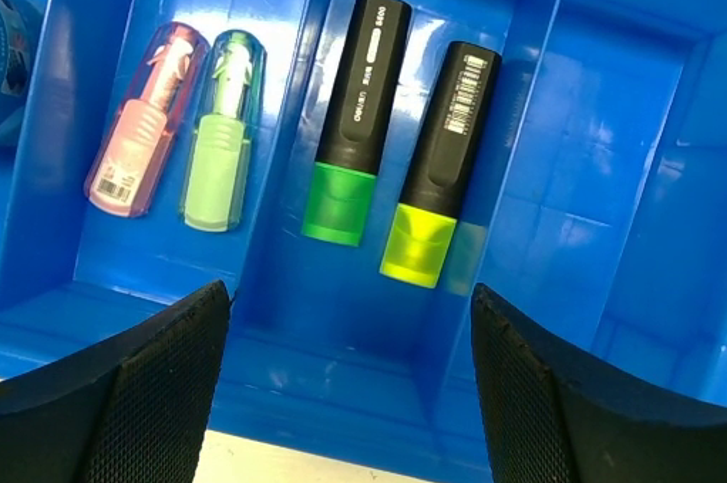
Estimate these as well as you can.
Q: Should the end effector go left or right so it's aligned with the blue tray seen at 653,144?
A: Pretty sure it's right.
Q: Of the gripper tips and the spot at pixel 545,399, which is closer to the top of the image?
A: The gripper tips are closer to the top edge than the spot at pixel 545,399.
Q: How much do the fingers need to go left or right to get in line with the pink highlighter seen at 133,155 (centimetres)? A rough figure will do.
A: Roughly 9 centimetres to the left.
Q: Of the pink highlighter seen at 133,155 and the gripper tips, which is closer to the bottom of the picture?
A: The gripper tips are nearer the bottom of the picture than the pink highlighter seen at 133,155.
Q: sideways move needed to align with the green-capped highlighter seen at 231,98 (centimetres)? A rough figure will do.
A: Maybe 5 centimetres to the left.
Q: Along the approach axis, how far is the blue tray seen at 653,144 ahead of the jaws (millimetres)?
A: Looks like 112 millimetres.
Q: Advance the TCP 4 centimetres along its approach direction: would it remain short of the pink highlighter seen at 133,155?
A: yes
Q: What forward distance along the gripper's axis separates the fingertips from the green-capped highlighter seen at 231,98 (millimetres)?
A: Approximately 109 millimetres.
